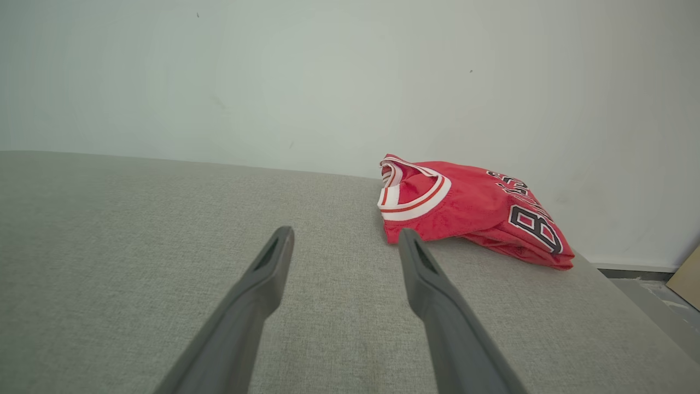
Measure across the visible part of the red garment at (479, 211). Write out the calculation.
True size ≈ 18.9 cm
Endpoints: (380, 196), (555, 224)
Size in the image = √((555 - 380)² + (224 - 196)²) = 177 px
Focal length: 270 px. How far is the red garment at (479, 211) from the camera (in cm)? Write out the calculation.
Distance = focal length · true size / size in the image = 270 · 18.9 / 177 = 28.8 cm
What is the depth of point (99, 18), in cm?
50.5
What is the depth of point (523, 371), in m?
0.19
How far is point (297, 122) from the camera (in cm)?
60.6
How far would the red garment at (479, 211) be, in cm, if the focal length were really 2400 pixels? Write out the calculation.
Distance = focal length · true size / size in the image = 2400 · 18.9 / 177 = 256.3 cm
